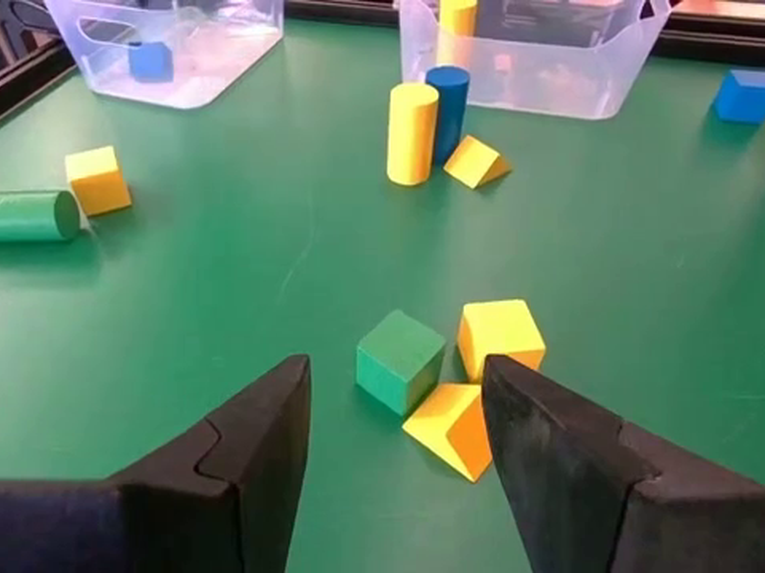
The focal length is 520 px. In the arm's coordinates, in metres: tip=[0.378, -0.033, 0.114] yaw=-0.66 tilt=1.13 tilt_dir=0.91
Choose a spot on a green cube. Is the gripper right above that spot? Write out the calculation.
Green cube: pixel (399, 358)
Going straight down, the gripper lands at: (386, 568)
Offset right in the image ≈ 0.008 m
Offset up in the image ≈ 0.075 m
Image right, in the arm's axes = (cos(yaw), sin(yaw)) = (cos(-0.66), sin(-0.66)) = (0.790, -0.613)
Image up, in the arm's axes = (-sin(yaw), cos(yaw)) = (0.613, 0.790)
Move = offset right × image right + offset up × image up = 0.008 × (0.790, -0.613) + 0.075 × (0.613, 0.790) = (0.052, 0.054) m
New position = tip + move = (0.378, -0.033) + (0.052, 0.054) = (0.430, 0.021) m
Length of the move = √(0.052² + 0.054²) = 0.075 m
Lined up (within 0.02 m)? 0.075 ≥ 0.02, so no
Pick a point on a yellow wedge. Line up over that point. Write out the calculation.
Yellow wedge: pixel (448, 428)
Going straight down, the gripper lands at: (386, 568)
Offset right in the image ≈ 0.027 m
Offset up in the image ≈ 0.047 m
Image right, in the arm's axes = (cos(yaw), sin(yaw)) = (cos(-0.66), sin(-0.66)) = (0.790, -0.613)
Image up, in the arm's axes = (-sin(yaw), cos(yaw)) = (0.613, 0.790)
Move = offset right × image right + offset up × image up = 0.027 × (0.790, -0.613) + 0.047 × (0.613, 0.790) = (0.050, 0.021) m
New position = tip + move = (0.378, -0.033) + (0.050, 0.021) = (0.428, -0.012) m
Length of the move = √(0.050² + 0.021²) = 0.054 m
Lined up already (within 0.02 m)? 0.054 ≥ 0.02, so no
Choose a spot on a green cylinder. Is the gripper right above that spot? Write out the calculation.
Green cylinder: pixel (18, 215)
Going straight down, the gripper lands at: (386, 568)
Offset right in the image ≈ -0.213 m
Offset up in the image ≈ 0.187 m
Image right, in the arm's axes = (cos(yaw), sin(yaw)) = (cos(-0.66), sin(-0.66)) = (0.790, -0.613)
Image up, in the arm's axes = (-sin(yaw), cos(yaw)) = (0.613, 0.790)
Move = offset right × image right + offset up × image up = -0.213 × (0.790, -0.613) + 0.187 × (0.613, 0.790) = (-0.054, 0.278) m
New position = tip + move = (0.378, -0.033) + (-0.054, 0.278) = (0.324, 0.245) m
Length of the move = √((-0.054)² + 0.278²) = 0.283 m
Lined up (within 0.02 m)? 0.283 ≥ 0.02, so no
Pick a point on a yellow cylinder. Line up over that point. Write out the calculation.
Yellow cylinder: pixel (411, 134)
Going straight down, the gripper lands at: (386, 568)
Offset right in the image ≈ 0.025 m
Offset up in the image ≈ 0.240 m
Image right, in the arm's axes = (cos(yaw), sin(yaw)) = (cos(-0.66), sin(-0.66)) = (0.790, -0.613)
Image up, in the arm's axes = (-sin(yaw), cos(yaw)) = (0.613, 0.790)
Move = offset right × image right + offset up × image up = 0.025 × (0.790, -0.613) + 0.240 × (0.613, 0.790) = (0.167, 0.174) m
New position = tip + move = (0.378, -0.033) + (0.167, 0.174) = (0.545, 0.141) m
Length of the move = √(0.167² + 0.174²) = 0.241 m
Lined up already (within 0.02 m)? 0.241 ≥ 0.02, so no
